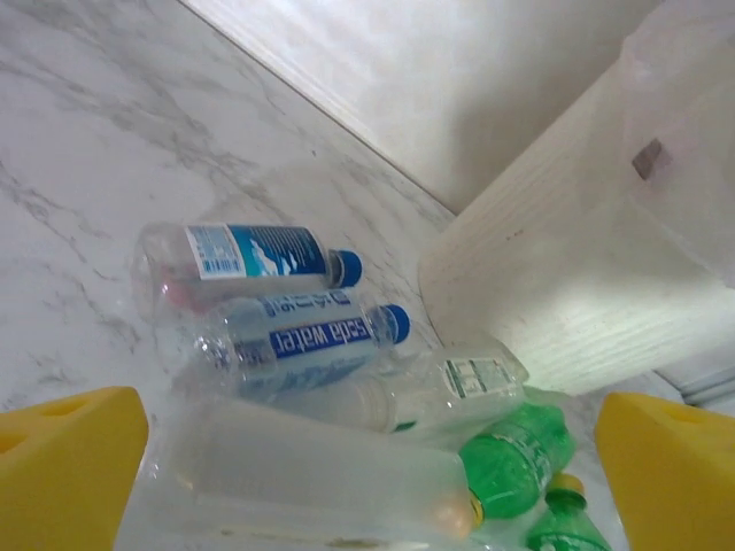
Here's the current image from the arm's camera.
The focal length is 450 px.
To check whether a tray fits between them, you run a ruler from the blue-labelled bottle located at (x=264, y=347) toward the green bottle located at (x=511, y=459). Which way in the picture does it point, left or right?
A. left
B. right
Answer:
B.
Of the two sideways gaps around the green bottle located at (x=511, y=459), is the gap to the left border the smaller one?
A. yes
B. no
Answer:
B.
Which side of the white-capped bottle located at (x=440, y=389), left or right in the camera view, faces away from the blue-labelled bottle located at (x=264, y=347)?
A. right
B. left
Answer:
A.
